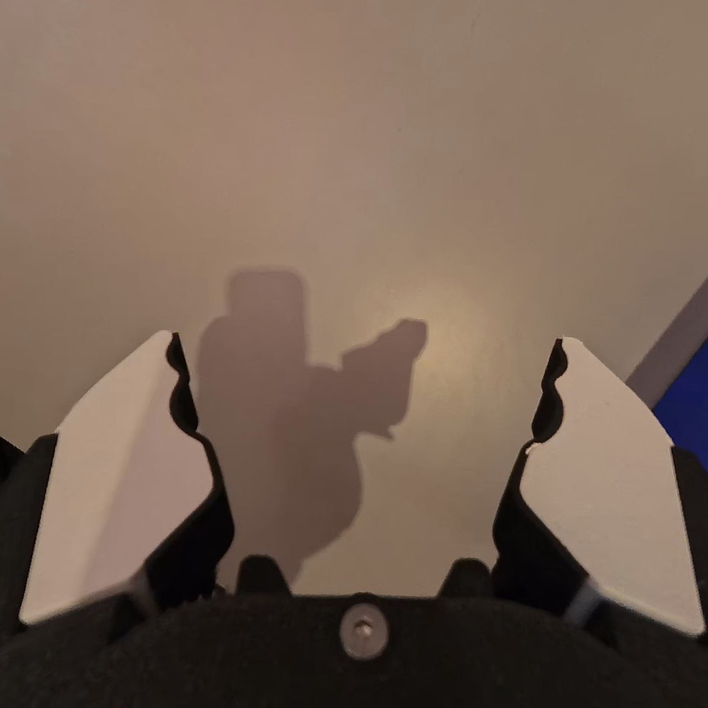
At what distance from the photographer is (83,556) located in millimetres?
62

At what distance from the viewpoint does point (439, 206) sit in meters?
0.267

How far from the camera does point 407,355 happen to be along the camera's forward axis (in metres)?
0.275

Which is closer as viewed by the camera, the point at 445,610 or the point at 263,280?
the point at 445,610

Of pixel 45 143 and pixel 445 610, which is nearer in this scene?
pixel 445 610

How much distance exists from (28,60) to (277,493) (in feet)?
1.065

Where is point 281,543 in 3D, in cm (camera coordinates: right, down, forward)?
(-5.0, 13.2, 28.5)

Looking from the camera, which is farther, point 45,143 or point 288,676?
point 45,143

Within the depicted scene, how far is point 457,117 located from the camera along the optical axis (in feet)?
0.860

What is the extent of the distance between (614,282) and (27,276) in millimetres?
394

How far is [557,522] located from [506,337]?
0.223 m

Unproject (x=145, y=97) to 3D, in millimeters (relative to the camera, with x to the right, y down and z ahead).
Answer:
(-134, -166, 265)

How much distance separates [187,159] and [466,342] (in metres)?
0.221

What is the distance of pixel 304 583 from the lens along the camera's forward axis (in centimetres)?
28.7

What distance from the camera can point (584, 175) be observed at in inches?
10.36

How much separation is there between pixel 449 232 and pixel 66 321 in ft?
0.863

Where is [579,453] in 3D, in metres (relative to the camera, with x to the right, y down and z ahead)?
(0.045, 0.019, 0.078)

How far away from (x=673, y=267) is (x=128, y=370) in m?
0.326

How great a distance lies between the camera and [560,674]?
1.77 inches

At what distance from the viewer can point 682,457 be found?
3.03 inches

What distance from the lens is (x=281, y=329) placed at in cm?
27.5
